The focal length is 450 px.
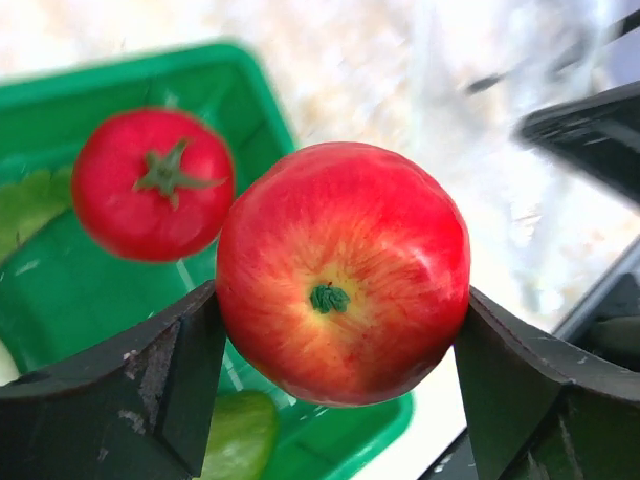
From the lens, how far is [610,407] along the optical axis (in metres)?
0.059

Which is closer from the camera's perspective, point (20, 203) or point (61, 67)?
point (20, 203)

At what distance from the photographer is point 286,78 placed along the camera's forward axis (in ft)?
1.112

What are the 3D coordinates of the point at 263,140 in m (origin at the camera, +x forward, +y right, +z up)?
(0.271, -0.033, 0.059)

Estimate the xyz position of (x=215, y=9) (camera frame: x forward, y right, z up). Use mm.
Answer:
(323, -74, 164)

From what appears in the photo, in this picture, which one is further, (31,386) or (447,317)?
(447,317)

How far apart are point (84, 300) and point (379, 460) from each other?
0.728 ft

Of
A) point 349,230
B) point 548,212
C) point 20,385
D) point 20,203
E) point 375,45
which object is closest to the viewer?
point 20,385

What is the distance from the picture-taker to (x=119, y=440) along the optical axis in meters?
0.076

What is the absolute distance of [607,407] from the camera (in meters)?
0.060

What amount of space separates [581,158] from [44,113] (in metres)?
0.258

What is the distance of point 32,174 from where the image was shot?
0.798 ft

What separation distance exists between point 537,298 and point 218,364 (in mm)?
372

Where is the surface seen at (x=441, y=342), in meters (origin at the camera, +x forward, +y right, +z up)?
(0.112, 0.031, -0.026)

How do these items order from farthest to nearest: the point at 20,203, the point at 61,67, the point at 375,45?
1. the point at 375,45
2. the point at 61,67
3. the point at 20,203

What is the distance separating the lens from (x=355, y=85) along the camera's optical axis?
36.7cm

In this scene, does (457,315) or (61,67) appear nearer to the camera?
(457,315)

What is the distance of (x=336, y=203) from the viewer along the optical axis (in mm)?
106

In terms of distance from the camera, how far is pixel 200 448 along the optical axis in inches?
4.72

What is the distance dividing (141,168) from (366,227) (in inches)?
5.86

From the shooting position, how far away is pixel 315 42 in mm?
357

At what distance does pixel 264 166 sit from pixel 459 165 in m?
0.204

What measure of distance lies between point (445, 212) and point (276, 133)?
0.545ft
